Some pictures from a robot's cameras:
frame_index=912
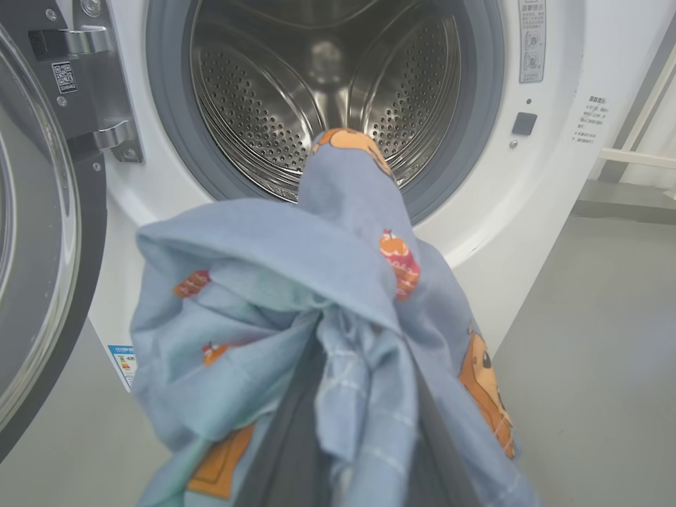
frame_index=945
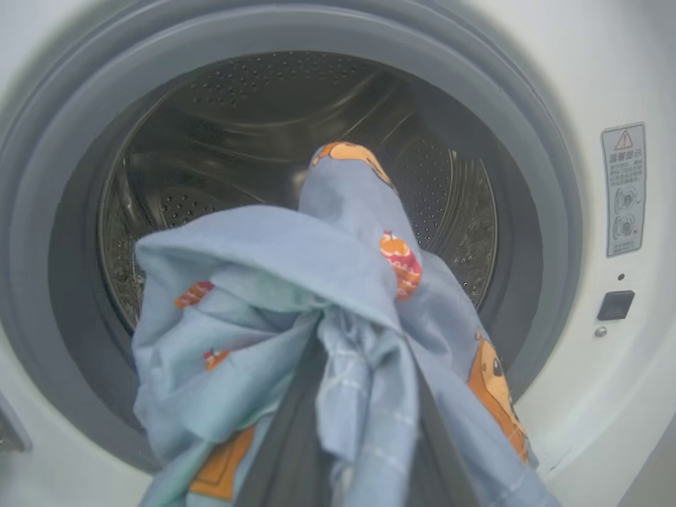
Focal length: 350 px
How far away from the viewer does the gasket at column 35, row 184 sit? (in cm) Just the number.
13.4
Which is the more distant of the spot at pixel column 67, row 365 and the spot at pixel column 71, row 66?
spot at pixel column 67, row 365
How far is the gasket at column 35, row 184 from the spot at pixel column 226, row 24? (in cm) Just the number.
9.3
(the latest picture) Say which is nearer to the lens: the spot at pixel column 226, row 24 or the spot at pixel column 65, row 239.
spot at pixel column 226, row 24
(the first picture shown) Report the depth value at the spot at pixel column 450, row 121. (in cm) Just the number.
34.7
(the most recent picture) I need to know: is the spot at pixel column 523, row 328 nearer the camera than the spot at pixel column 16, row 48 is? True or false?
False
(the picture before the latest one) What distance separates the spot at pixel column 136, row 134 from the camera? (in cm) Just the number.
31.9
